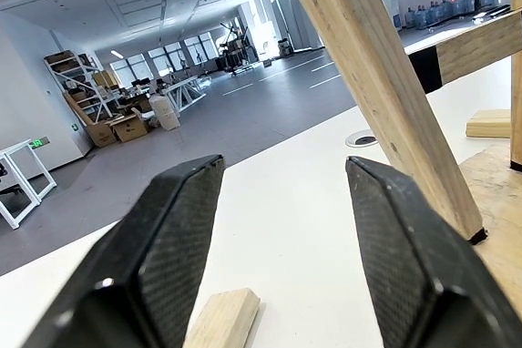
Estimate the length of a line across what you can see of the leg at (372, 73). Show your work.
Actual size ~ 3.3 cm
Edges: (349, 86), (406, 55)
Size in pixels = sqrt((406 - 349)**2 + (86 - 55)**2) = 65 px
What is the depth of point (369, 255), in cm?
7.8
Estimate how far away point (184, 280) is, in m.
0.068
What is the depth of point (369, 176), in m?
0.078
